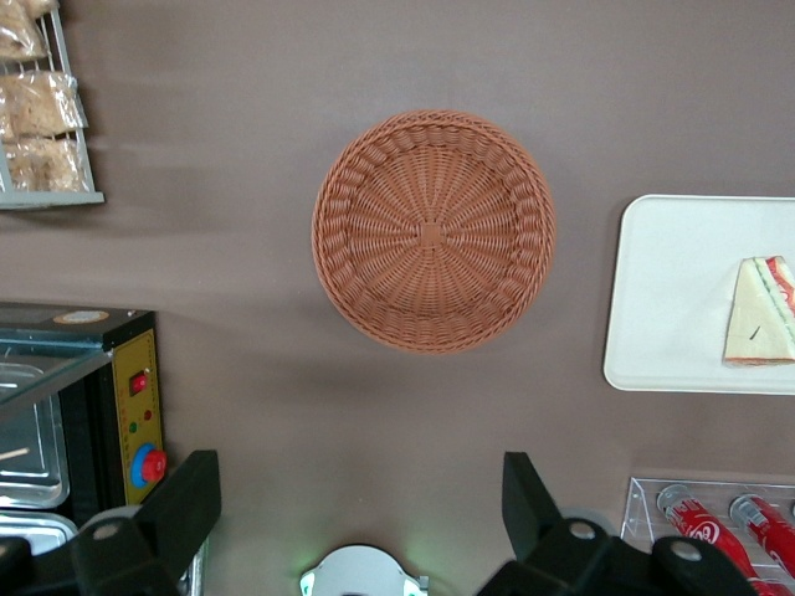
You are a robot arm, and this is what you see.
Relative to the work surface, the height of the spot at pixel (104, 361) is 125 millimetres.
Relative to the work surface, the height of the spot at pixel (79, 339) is 124 millimetres.
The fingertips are 495 millimetres off the work surface.
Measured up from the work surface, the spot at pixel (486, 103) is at 0 millimetres.
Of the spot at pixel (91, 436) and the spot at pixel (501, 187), the spot at pixel (501, 187) is lower.
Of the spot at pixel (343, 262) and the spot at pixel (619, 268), the spot at pixel (619, 268) is lower.
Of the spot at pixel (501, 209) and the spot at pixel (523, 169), the spot at pixel (523, 169) is higher.
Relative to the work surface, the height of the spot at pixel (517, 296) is 46 millimetres.
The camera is 642 millimetres above the work surface.
